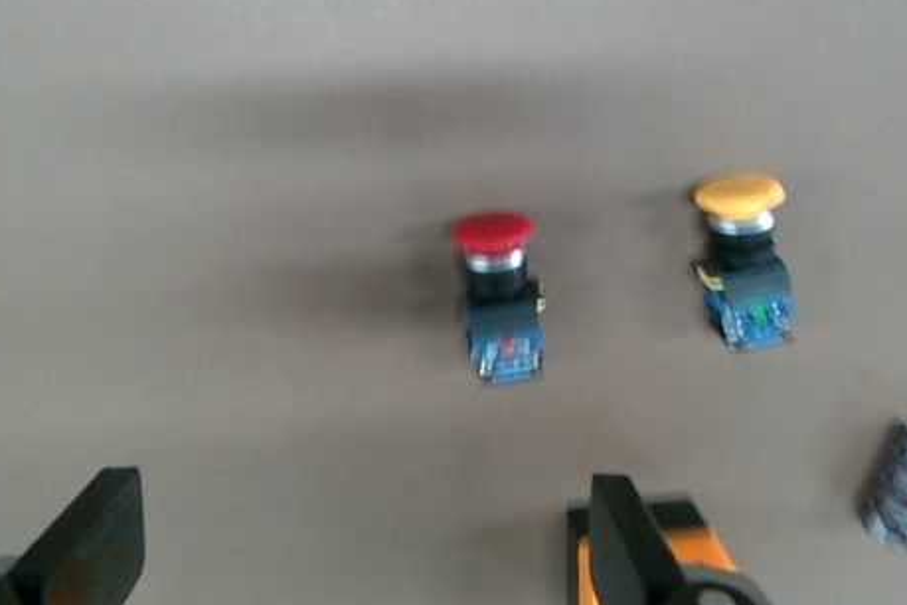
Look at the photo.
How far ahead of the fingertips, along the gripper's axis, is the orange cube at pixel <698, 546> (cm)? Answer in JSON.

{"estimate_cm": 20.9}

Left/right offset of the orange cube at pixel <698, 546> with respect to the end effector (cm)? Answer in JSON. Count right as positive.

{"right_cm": 15.3}

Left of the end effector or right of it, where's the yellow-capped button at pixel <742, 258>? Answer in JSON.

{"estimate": "right"}

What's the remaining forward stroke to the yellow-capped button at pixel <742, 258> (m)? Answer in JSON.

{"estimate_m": 0.198}

